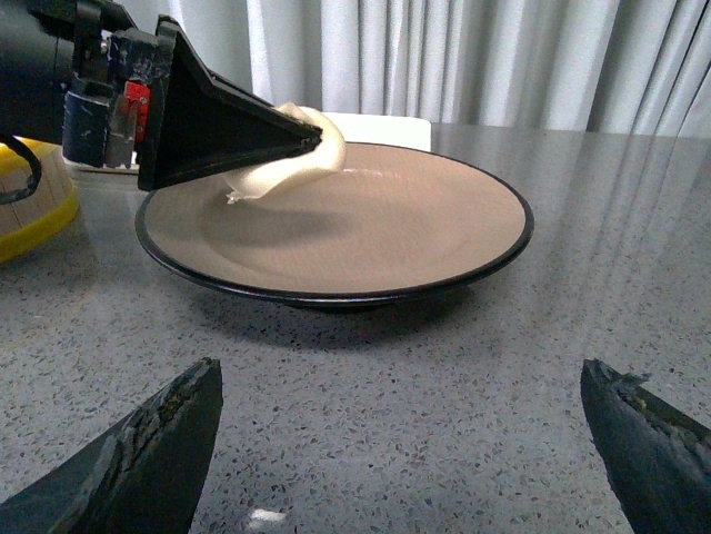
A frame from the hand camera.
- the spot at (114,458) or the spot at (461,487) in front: The spot at (114,458)
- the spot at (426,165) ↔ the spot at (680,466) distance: 27.5 cm
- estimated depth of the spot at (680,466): 7.2 cm
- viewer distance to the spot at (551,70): 63.7 cm
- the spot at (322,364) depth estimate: 20.8 cm
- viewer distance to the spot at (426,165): 32.4 cm
